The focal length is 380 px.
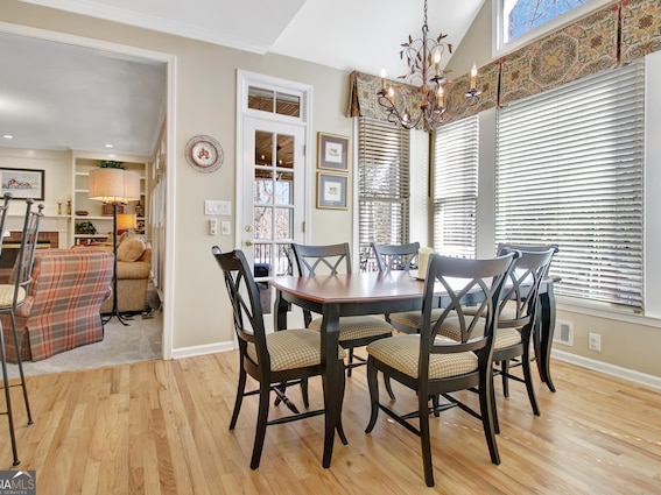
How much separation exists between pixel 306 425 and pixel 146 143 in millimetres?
6676

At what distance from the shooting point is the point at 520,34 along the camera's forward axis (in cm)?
347

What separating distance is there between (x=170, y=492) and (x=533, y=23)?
4258 millimetres

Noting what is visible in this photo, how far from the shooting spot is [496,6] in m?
3.65

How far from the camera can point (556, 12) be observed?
3179 mm

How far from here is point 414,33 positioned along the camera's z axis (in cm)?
393

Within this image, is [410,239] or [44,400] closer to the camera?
[44,400]

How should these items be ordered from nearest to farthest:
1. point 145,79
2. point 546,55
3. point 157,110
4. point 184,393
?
point 184,393 → point 546,55 → point 145,79 → point 157,110

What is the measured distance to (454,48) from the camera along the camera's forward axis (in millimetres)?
4087

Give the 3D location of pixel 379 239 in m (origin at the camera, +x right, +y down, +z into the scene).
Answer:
(0.54, -0.09, 4.19)

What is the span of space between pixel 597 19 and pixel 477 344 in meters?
2.65

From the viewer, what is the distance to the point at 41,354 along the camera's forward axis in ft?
9.99

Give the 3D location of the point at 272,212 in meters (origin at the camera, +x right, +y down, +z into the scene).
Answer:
(-0.55, -0.33, 3.60)

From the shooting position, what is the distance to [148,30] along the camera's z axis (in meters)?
3.02

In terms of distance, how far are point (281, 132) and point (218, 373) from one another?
219 cm

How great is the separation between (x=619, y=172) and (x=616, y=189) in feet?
0.38

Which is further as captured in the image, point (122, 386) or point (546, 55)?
point (546, 55)

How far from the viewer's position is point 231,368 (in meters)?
2.92

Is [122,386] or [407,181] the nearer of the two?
[122,386]

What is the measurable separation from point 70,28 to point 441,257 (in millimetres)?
3121

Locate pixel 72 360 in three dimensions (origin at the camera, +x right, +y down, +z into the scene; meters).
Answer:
(-2.05, 0.90, 3.05)

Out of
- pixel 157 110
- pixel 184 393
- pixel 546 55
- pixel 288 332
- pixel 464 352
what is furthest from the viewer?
pixel 157 110

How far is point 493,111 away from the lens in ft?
12.0
